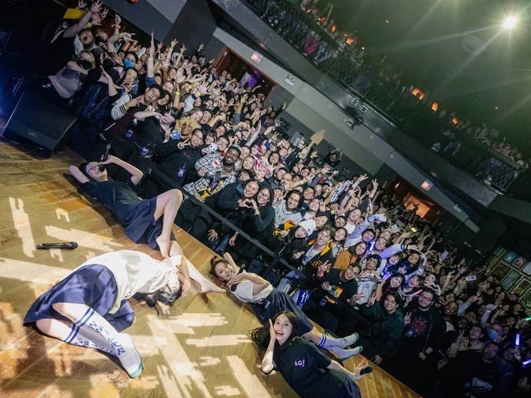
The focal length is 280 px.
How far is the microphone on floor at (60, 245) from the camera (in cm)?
262.9
